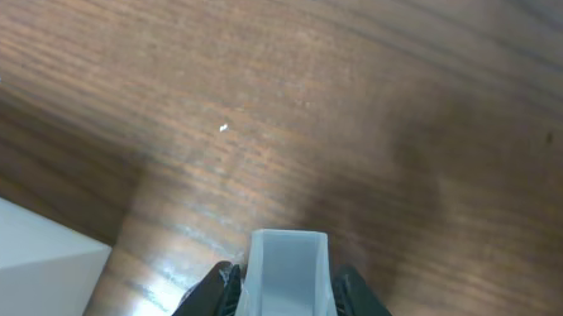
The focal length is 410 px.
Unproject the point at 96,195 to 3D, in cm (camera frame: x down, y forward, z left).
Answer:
(2.1, 23.5, 10.6)

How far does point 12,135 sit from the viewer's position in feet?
0.793

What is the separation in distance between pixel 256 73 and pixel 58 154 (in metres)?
0.125

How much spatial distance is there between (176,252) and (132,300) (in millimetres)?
35

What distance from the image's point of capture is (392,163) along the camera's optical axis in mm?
230

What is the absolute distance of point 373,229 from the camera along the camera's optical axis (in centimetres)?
22.5

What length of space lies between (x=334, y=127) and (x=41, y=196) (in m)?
0.174

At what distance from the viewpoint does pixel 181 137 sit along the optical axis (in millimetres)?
237

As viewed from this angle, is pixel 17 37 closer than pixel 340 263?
No

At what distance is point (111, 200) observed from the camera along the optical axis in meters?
0.234

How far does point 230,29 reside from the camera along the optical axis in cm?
24.4

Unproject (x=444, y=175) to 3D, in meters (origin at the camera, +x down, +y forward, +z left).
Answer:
(0.009, 0.227, -0.090)

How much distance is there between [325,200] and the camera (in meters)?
0.229

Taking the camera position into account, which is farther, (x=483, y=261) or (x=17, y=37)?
(x=17, y=37)

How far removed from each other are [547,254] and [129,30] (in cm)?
26.9

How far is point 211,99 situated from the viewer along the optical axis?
0.784ft

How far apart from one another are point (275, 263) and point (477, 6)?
0.226 meters

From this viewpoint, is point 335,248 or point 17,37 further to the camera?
point 17,37

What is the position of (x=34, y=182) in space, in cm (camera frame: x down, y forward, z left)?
(1.4, 23.7, 14.3)

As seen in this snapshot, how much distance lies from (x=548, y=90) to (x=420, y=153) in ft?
0.270

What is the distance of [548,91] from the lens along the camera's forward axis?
0.231 metres
